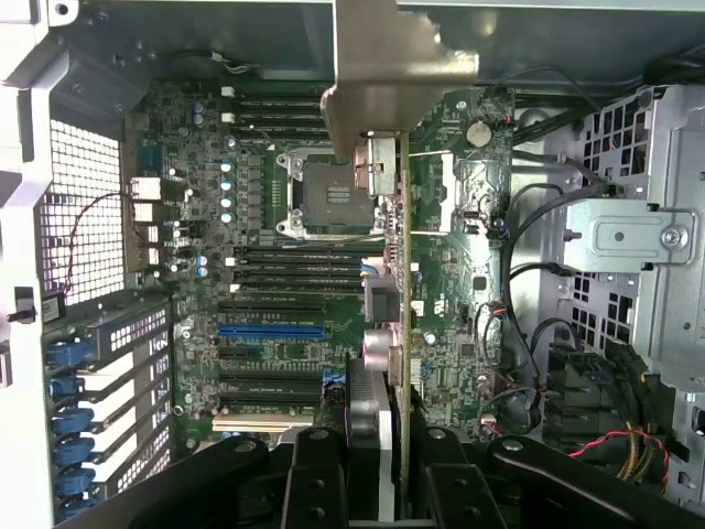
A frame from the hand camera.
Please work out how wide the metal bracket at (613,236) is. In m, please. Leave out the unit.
0.048

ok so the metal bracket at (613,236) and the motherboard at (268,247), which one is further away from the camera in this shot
motherboard

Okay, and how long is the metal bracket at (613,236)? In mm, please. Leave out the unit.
84

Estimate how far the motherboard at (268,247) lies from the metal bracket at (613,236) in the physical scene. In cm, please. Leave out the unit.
25.4

